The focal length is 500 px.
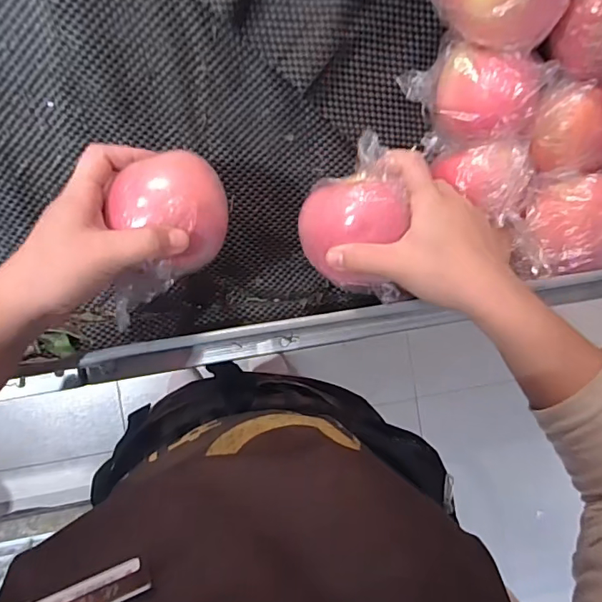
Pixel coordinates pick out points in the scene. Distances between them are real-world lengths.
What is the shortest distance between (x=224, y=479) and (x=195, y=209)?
0.569ft

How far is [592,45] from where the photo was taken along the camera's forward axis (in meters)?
0.378

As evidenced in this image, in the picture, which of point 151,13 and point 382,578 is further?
point 151,13

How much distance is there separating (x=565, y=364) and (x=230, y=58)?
0.350 metres

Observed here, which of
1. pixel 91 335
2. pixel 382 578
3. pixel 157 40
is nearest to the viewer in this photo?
pixel 382 578

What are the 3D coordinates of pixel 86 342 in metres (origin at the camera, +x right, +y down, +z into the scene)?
(-0.207, 0.043, 0.485)

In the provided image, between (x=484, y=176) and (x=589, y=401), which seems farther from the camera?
(x=484, y=176)

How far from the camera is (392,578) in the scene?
237 mm

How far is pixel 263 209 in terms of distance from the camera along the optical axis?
482 mm

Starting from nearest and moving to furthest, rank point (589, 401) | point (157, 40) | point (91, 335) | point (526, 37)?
point (589, 401), point (526, 37), point (157, 40), point (91, 335)

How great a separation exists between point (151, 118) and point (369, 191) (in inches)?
7.87

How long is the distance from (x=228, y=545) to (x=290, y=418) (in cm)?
13.1

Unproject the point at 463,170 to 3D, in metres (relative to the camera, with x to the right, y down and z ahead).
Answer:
(0.134, -0.105, 0.415)

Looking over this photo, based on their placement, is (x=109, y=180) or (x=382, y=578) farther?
(x=109, y=180)

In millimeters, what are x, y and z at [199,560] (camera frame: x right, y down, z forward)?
(-51, 131, 243)

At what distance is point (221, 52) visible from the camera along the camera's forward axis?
0.423 metres

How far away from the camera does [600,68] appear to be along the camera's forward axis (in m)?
0.387

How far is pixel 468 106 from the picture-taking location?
39.7 cm

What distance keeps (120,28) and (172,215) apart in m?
0.181

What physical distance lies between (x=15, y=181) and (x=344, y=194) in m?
0.282

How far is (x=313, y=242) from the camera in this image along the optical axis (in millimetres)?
398

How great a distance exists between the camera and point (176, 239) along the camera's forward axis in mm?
324

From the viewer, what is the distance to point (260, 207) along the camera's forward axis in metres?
0.481
